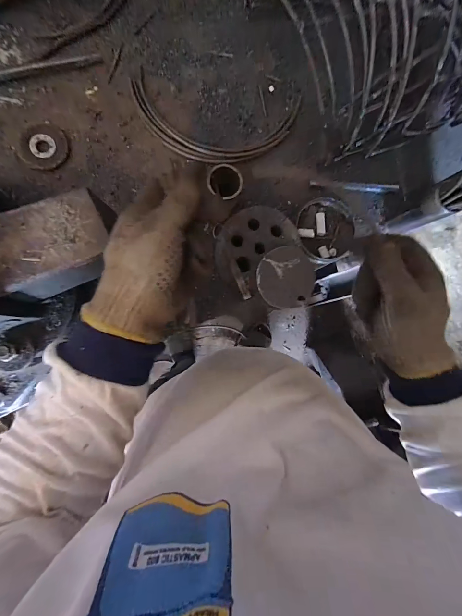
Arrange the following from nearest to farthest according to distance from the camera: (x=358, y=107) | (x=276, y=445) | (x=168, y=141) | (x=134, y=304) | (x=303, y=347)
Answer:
(x=134, y=304), (x=276, y=445), (x=358, y=107), (x=168, y=141), (x=303, y=347)

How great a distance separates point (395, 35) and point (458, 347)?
2.693 ft

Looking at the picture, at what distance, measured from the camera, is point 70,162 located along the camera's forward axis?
1.238 feet

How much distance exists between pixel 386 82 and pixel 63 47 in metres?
0.416

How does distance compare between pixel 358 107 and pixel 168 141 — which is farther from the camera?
pixel 168 141

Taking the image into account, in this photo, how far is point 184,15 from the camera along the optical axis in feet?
1.320

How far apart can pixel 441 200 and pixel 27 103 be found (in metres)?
0.535

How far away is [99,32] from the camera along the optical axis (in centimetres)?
38.2

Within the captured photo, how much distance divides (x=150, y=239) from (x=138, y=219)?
0.026 m

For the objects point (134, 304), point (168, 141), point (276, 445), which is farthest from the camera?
point (168, 141)

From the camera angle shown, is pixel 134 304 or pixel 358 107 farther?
pixel 358 107

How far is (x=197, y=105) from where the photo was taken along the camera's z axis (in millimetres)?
402

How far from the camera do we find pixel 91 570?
0.459 feet

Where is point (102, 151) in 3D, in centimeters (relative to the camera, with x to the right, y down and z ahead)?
(-17.4, -21.2, 38.3)

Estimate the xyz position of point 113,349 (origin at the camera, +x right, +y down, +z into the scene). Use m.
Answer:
(-0.098, 0.034, 0.235)

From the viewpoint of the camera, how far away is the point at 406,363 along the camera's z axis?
0.886 ft

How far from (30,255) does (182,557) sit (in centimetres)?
24.6

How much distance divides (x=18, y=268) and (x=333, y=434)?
0.998 feet

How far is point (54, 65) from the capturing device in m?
0.374

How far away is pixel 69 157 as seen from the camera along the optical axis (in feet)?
1.234

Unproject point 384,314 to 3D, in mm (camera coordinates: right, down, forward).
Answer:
(141, 6, 261)

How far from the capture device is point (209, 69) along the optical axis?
40.5cm
